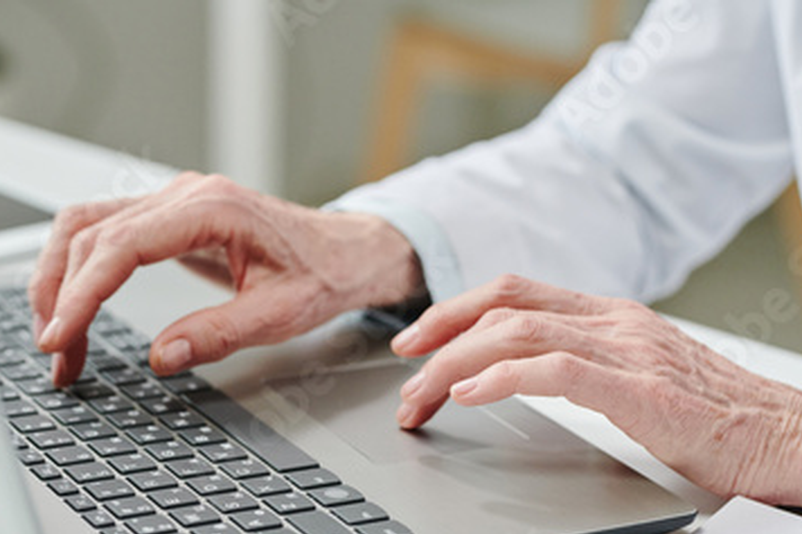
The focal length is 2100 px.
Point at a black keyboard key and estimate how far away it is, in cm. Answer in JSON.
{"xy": [251, 431], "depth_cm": 87.8}
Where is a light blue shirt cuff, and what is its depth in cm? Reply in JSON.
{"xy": [417, 237], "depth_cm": 108.5}
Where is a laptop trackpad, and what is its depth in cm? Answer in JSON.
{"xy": [377, 415], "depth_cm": 90.2}
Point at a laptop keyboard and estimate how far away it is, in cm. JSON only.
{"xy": [167, 456], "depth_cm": 84.7}
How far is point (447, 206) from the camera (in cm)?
110.9
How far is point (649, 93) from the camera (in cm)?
121.9
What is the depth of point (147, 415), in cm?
89.6
